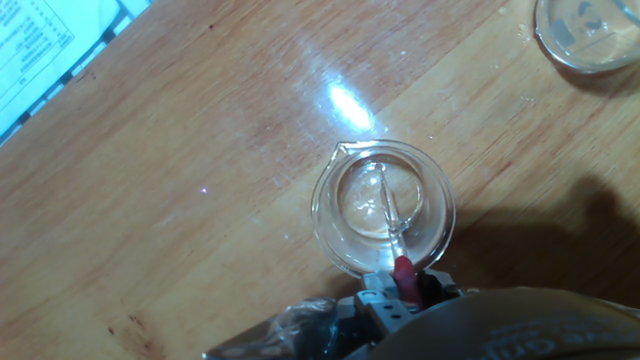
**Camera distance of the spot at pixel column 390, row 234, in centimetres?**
approx. 31.5 centimetres

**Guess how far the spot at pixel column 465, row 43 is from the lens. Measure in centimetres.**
approx. 30.4 centimetres

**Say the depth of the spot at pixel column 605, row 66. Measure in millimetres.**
approx. 282 millimetres

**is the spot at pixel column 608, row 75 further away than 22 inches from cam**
no

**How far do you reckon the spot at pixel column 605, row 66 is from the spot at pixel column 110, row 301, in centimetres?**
approx. 37.5 centimetres

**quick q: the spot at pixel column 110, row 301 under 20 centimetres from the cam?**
no

